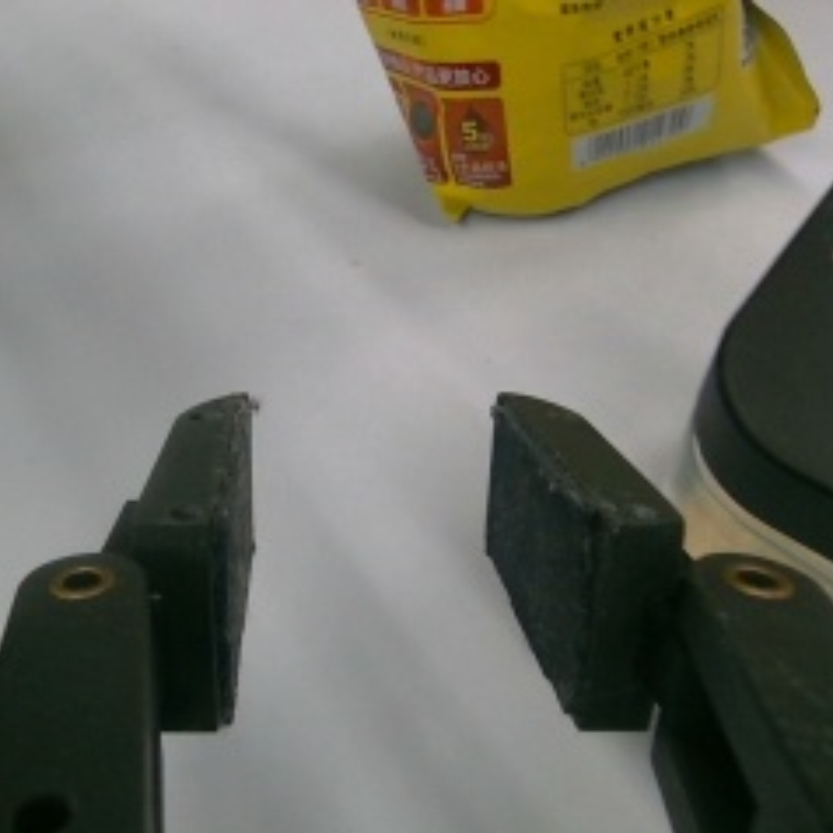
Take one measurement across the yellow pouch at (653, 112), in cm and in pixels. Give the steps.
Real size ≈ 10.7 cm
Opposite edges: (400, 112), (817, 112)
Size in the image = 817 - 400 = 417 px
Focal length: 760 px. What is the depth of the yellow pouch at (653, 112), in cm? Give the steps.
Distance from the camera = focal length · real size / size in the image = 760 · 10.7 / 417 = 19.5 cm
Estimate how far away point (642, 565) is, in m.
0.073
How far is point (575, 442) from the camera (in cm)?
8.9
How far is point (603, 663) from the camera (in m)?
0.077
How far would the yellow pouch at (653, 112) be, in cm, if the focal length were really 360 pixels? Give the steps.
Distance from the camera = focal length · real size / size in the image = 360 · 10.7 / 417 = 9.2 cm
